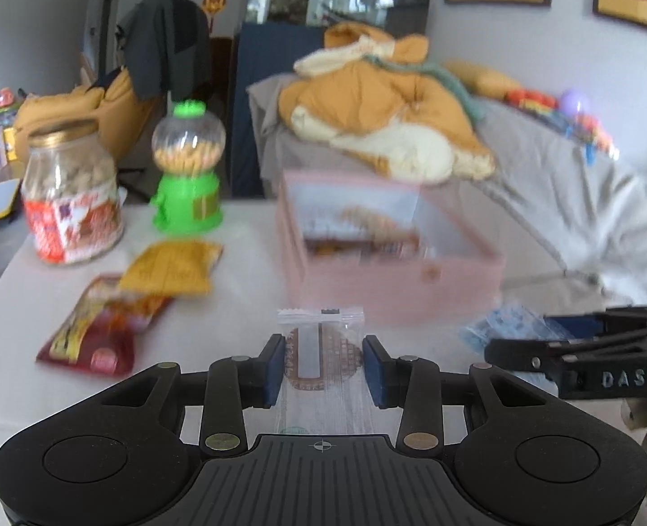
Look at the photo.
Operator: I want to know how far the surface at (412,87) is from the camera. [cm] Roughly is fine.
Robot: Maybe 109 cm.
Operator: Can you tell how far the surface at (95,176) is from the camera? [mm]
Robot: The surface at (95,176) sits about 280 mm away.
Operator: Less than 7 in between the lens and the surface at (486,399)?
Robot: yes
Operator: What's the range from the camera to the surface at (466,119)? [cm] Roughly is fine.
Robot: 95 cm.
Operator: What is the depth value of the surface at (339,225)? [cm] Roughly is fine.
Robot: It's roughly 36 cm from the lens.
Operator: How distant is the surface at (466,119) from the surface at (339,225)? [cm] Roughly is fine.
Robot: Around 86 cm.
